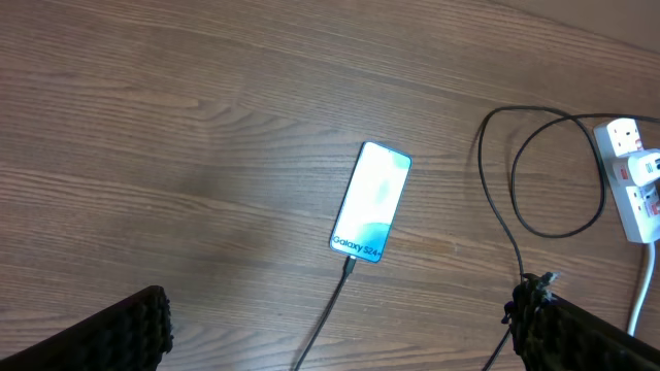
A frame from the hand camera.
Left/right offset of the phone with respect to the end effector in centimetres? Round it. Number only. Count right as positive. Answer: 4
